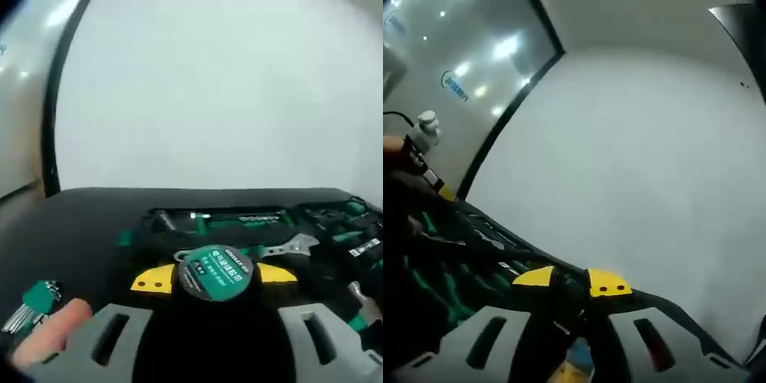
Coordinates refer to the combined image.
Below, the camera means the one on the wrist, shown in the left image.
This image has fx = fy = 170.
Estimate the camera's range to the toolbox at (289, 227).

Close to 0.236 meters.

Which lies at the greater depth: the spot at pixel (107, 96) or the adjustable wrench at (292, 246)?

That's the spot at pixel (107, 96).

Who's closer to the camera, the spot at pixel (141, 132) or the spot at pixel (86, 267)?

The spot at pixel (86, 267).

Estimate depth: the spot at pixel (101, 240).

About 0.223 meters.

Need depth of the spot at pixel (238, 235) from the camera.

The spot at pixel (238, 235) sits about 0.225 meters away.

